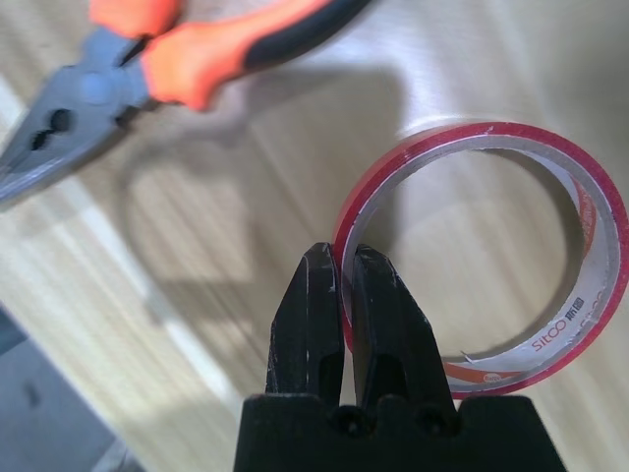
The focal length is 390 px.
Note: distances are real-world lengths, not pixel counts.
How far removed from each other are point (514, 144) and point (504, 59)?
2.5 cm

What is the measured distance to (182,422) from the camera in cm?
15.0

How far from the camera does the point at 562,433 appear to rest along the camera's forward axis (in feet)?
0.467

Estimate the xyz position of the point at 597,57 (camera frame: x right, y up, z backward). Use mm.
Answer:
(83, 51, -112)

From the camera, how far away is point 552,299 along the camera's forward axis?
132 millimetres

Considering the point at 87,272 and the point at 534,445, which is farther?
the point at 87,272

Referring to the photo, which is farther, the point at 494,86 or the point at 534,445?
the point at 494,86

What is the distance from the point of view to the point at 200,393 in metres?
0.146

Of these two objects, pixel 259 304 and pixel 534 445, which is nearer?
pixel 534 445

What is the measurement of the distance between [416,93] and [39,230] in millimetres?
134

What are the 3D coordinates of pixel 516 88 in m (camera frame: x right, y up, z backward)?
(0.062, 0.043, -0.116)

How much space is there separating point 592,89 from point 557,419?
113 mm

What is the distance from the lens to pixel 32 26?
12.1 centimetres

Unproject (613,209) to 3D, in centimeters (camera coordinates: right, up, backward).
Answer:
(9.0, 0.7, -11.5)

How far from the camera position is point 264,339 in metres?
0.140

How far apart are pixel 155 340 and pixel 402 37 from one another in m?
0.130

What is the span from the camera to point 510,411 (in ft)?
0.202

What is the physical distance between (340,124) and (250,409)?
0.290 ft

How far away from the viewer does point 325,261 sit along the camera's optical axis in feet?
0.365

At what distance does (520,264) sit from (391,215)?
0.046 metres

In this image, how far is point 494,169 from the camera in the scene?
12.2cm
